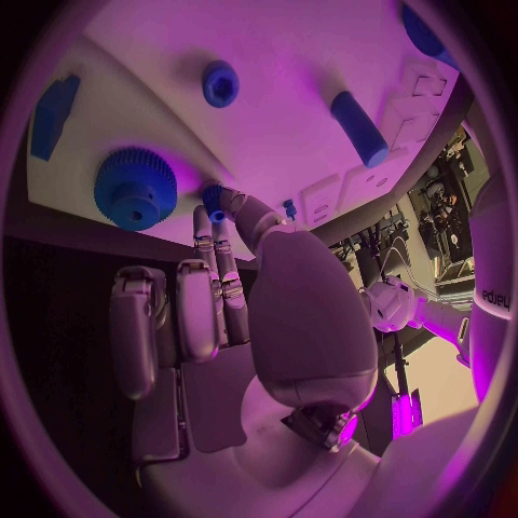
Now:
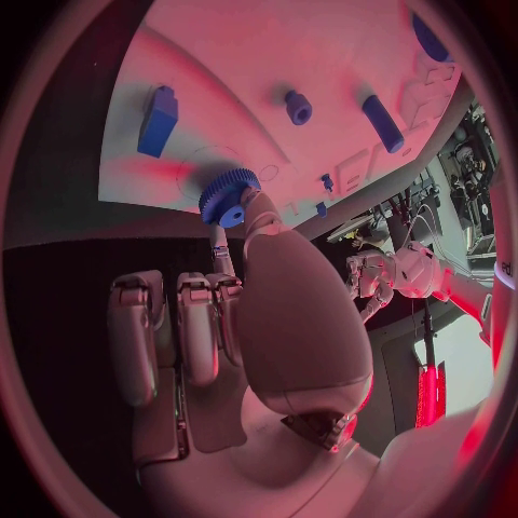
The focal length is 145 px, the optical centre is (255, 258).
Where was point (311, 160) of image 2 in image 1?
[266, 178]
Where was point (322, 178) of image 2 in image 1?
[283, 204]
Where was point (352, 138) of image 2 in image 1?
[320, 156]
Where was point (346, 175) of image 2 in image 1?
[313, 203]
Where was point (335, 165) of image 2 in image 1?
[299, 190]
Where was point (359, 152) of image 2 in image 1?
[329, 177]
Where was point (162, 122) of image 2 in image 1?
moved
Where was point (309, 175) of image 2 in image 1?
[266, 198]
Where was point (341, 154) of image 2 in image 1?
[306, 176]
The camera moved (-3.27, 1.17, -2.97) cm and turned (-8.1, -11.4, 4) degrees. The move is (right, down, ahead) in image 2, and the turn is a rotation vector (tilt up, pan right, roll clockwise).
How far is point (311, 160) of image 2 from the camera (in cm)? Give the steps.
In image 1: (266, 178)
Lens distortion: too large to triangulate
Depth ≈ 13.7 cm
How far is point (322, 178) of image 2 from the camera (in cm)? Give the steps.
In image 1: (283, 204)
Lens distortion: too large to triangulate
Depth ≈ 18.6 cm
